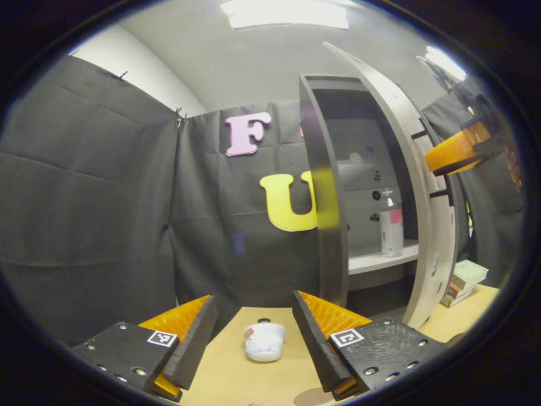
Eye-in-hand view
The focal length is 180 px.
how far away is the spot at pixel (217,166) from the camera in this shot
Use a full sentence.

From where the picture was taken, the spot at pixel (217,166) is about 987 millimetres away.

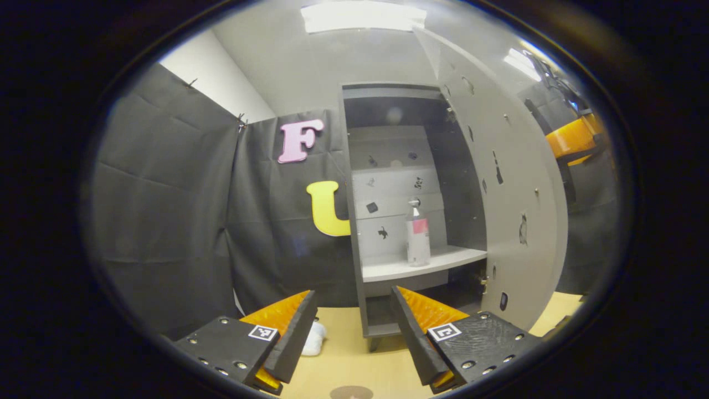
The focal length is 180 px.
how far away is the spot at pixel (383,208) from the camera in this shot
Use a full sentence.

From where the picture was taken, the spot at pixel (383,208) is about 716 millimetres away.

